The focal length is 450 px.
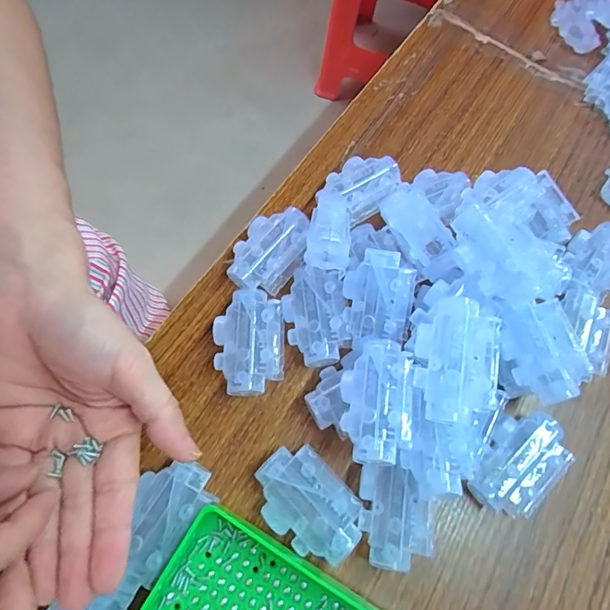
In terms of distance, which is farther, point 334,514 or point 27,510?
point 334,514

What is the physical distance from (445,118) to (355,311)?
0.217m

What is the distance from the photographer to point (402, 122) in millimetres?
392

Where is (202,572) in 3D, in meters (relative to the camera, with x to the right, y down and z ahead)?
(-0.056, 0.151, 0.278)

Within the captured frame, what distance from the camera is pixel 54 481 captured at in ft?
0.790

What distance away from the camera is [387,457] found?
9.90 inches

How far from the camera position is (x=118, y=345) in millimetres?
239

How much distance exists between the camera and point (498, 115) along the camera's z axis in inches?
15.38

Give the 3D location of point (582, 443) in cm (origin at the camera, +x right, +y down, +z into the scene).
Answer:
(19.5, 9.6, 30.6)

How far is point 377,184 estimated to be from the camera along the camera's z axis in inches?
13.49

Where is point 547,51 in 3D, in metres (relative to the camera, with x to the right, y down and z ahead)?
(0.248, -0.258, 0.414)

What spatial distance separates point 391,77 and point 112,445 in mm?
375

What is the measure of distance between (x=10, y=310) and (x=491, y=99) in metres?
0.409

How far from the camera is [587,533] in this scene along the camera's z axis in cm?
29.1

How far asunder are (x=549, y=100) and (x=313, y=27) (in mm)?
1025

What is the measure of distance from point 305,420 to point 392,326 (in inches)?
3.51

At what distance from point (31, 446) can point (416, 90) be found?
39.9 cm

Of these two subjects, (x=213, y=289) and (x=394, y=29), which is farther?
(x=394, y=29)

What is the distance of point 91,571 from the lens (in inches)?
8.94

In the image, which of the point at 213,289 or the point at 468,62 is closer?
the point at 213,289

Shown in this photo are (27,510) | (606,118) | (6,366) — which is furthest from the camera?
(606,118)

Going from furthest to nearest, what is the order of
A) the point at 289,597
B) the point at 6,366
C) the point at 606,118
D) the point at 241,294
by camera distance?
the point at 606,118 > the point at 241,294 > the point at 289,597 > the point at 6,366

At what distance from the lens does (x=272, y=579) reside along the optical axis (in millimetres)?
277
